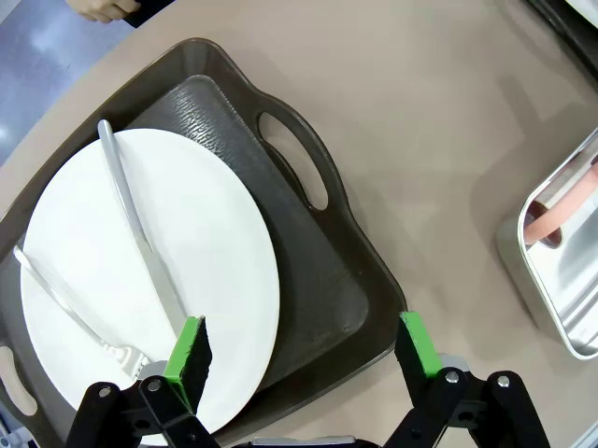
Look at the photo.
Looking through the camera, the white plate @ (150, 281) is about 241 millimetres away.
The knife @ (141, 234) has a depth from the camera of 238 millimetres.
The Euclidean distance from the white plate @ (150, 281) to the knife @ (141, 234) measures 36 millimetres.
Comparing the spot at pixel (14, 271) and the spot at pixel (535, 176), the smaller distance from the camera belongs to the spot at pixel (535, 176).
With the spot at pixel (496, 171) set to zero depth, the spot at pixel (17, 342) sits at 37 millimetres.
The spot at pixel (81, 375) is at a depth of 235 millimetres.
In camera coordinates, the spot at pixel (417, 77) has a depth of 248 millimetres.
